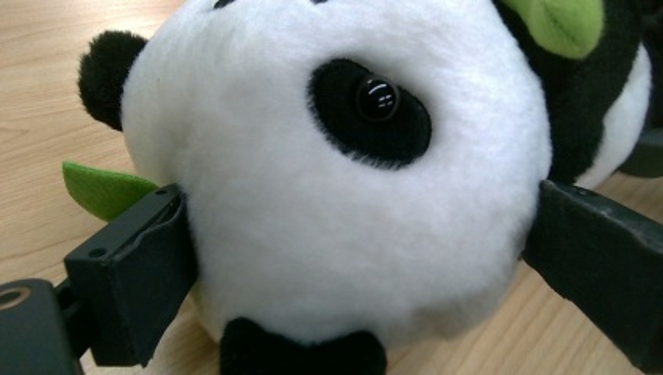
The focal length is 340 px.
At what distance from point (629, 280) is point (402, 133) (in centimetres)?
4.9

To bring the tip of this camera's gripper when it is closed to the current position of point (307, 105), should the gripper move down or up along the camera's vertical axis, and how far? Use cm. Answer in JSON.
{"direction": "up", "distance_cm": 1.9}

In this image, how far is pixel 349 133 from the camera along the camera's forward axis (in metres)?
0.071

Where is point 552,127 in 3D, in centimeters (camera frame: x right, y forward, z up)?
(6.0, 9.1, 1.6)

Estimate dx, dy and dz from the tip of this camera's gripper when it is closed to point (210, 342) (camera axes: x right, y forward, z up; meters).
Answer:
(-0.054, 0.011, -0.054)

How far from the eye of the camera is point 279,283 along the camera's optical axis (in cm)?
7.0

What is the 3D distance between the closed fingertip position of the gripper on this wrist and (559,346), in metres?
0.125

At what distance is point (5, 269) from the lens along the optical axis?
11.9 cm

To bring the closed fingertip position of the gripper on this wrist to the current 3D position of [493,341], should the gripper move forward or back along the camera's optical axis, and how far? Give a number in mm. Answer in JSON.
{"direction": "forward", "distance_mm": 36}

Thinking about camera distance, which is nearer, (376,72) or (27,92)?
(376,72)

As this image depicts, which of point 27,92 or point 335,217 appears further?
point 27,92

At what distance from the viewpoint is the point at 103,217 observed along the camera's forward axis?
0.338 ft

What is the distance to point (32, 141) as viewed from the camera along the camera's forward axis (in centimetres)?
15.1

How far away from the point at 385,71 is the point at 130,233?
0.060 metres

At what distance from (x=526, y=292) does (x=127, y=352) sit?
0.171 meters

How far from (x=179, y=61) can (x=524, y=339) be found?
173 mm

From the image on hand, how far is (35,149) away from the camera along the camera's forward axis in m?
0.149

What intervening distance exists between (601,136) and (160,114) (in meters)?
0.123

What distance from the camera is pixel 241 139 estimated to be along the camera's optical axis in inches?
2.81

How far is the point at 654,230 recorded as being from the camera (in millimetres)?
62

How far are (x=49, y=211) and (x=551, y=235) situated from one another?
0.567 ft

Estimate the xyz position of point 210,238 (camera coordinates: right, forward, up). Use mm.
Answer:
(-28, 77, -12)

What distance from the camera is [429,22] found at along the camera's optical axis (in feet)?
0.227

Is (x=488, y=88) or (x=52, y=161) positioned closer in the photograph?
(x=488, y=88)

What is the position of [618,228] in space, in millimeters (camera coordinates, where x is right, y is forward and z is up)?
(54, 63, -8)
